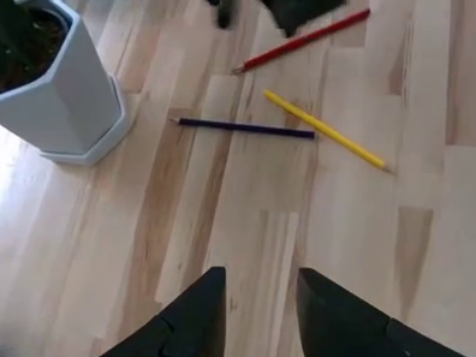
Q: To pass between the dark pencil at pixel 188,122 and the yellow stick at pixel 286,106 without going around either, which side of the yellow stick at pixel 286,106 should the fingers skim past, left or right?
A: Left.
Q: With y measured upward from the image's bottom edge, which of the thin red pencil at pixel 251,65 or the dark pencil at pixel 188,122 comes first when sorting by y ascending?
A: The dark pencil.
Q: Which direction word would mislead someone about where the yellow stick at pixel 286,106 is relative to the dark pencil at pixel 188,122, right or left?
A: Left.
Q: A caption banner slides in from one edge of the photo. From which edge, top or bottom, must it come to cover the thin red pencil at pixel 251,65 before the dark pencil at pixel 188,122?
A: Top.
